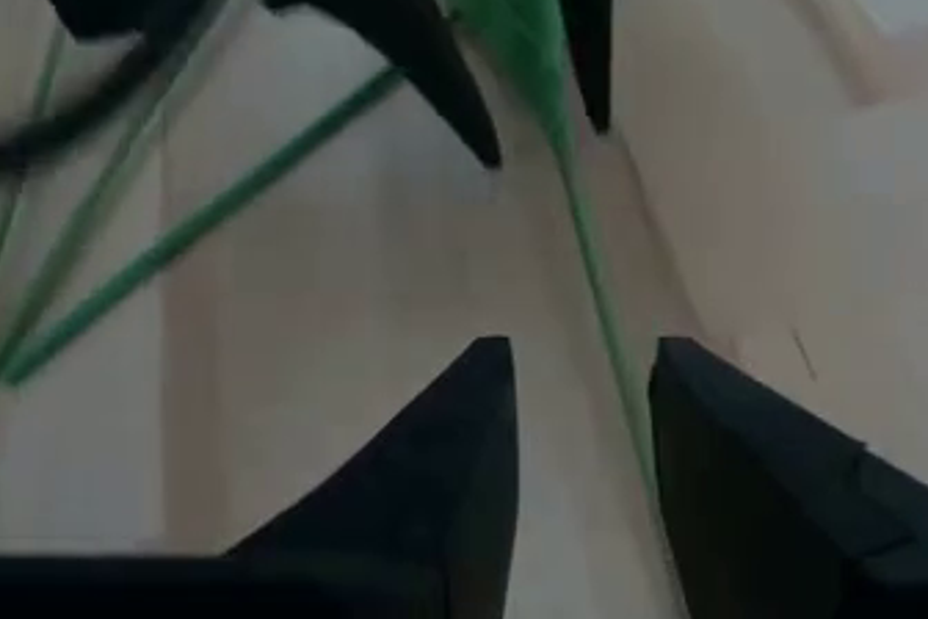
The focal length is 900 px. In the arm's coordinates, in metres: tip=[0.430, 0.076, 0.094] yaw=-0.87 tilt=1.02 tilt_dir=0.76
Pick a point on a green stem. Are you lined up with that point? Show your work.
Green stem: pixel (51, 341)
Going straight down, the gripper lands at: (605, 602)
Offset right in the image ≈ -0.143 m
Offset up in the image ≈ 0.068 m
Image right, in the arm's axes = (cos(yaw), sin(yaw)) = (cos(-0.87), sin(-0.87)) = (0.645, -0.764)
Image up, in the arm's axes = (-sin(yaw), cos(yaw)) = (0.764, 0.645)
Move = offset right × image right + offset up × image up = -0.143 × (0.645, -0.764) + 0.068 × (0.764, 0.645) = (-0.040, 0.153) m
New position = tip + move = (0.430, 0.076) + (-0.040, 0.153) = (0.390, 0.229) m
Distance to move = √((-0.040)² + 0.153²) = 0.158 m
Lined up (within 0.02 m)? 0.158 ≥ 0.02, so no
